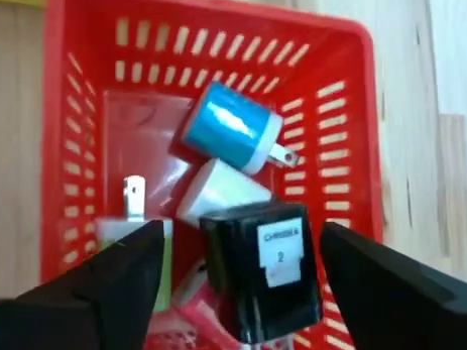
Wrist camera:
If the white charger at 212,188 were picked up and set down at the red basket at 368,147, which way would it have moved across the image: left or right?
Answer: Right
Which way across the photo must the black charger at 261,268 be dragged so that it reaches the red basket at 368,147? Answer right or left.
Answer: Right
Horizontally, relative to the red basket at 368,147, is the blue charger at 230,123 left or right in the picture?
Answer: Left
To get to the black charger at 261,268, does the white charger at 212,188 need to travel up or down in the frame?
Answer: Down
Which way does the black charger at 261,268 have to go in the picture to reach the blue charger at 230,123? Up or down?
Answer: Up
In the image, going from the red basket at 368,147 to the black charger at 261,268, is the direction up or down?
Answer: Down
